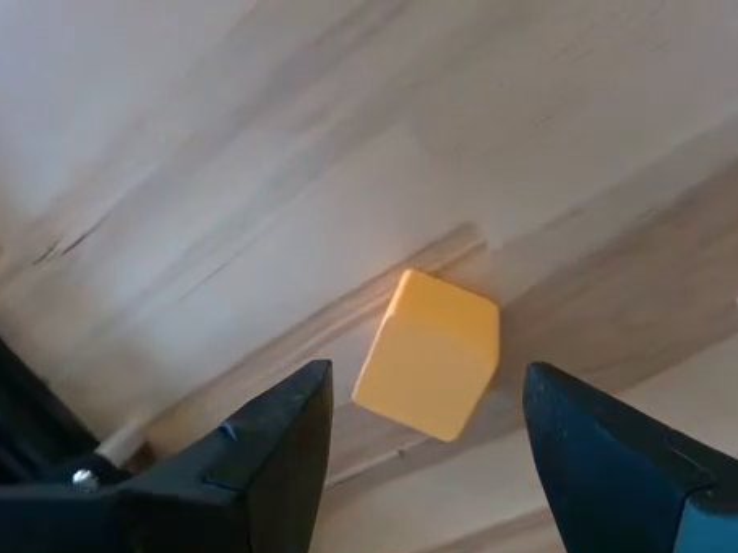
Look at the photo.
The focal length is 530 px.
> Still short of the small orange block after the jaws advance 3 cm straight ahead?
no
